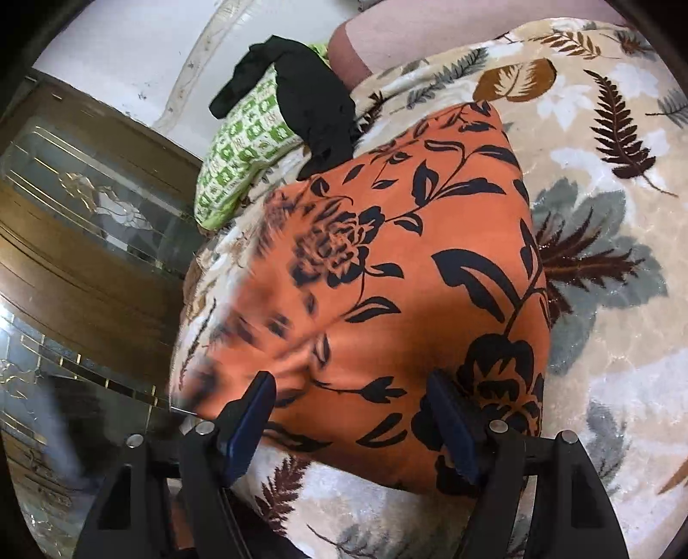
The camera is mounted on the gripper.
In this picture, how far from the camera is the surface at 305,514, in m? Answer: 0.164 m
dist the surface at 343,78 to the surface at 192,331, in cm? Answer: 65.8 cm
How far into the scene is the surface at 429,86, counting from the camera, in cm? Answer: 30.7 cm
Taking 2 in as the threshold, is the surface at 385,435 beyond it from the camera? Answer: yes
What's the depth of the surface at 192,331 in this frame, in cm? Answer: 51.7 cm
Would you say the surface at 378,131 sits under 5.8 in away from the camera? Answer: no
